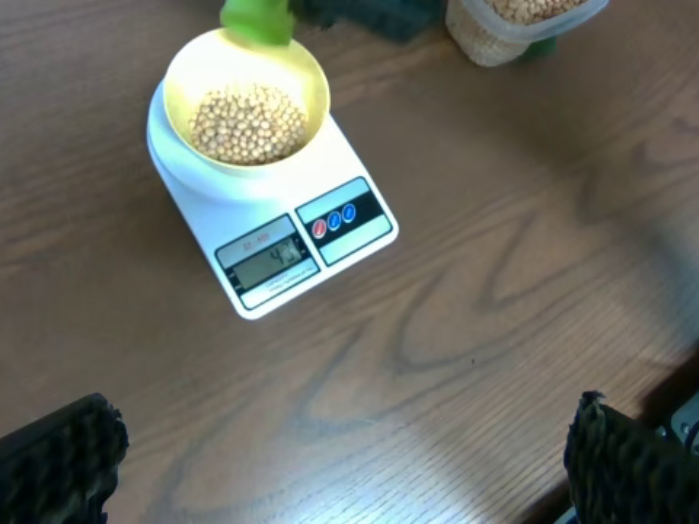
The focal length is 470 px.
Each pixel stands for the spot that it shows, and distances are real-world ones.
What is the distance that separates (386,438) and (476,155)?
27.1cm

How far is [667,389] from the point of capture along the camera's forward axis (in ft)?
1.37

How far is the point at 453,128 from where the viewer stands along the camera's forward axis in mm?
457

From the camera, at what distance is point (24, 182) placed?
381 mm

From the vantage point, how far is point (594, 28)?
0.52 metres

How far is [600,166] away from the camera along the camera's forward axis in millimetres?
471

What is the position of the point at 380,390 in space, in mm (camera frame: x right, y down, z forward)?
(25, 103, 379)

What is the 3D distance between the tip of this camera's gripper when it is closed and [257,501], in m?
0.29

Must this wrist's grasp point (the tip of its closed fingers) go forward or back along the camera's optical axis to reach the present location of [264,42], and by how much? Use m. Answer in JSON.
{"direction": "forward", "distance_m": 0.216}

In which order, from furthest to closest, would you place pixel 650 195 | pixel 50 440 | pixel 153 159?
pixel 650 195 → pixel 153 159 → pixel 50 440

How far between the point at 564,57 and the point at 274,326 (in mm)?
416

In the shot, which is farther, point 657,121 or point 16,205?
point 657,121

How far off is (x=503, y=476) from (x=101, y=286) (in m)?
0.35

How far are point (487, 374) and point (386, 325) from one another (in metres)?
0.09

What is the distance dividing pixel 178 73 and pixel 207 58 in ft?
0.09

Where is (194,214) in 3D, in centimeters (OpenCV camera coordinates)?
(-12.2, -3.7, 37.2)

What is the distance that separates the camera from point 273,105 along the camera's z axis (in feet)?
1.25

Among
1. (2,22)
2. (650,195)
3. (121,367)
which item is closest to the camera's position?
(121,367)

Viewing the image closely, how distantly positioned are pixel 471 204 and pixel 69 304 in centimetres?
34.7

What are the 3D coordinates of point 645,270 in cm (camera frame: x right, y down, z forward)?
(28.2, 0.8, 44.7)

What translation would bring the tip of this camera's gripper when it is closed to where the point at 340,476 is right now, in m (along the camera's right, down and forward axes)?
(-0.007, 0.129, 0.262)

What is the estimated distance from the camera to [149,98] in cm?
41.9

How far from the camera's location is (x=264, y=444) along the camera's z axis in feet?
1.17

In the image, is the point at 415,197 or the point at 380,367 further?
the point at 415,197

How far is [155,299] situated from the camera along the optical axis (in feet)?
1.22

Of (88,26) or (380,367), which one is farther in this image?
(88,26)

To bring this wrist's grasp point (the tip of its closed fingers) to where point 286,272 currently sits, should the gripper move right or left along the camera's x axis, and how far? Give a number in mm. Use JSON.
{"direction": "left", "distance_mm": 50}
